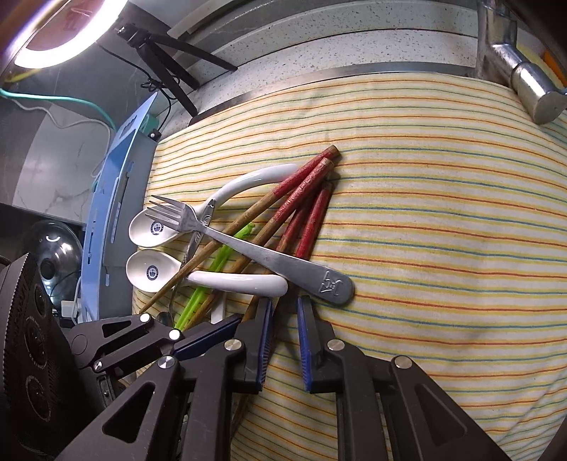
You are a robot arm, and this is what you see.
(1) What's the range from the camera to point x=381, y=144? No need to be exact.
Solution: 11 cm.
(2) How much distance separates the camera from point x=245, y=154? No need to be exact.
Solution: 16 cm.
(3) dist point x=219, y=328 to point x=354, y=304? No need to be exact.
Solution: 8 cm.
(4) From the camera's point of view, is point x=369, y=185 more than 20 cm away?
Solution: No.
(5) What depth would a depth sensor at the camera report for point x=354, y=304? No need to be exact.
Solution: 10 cm.
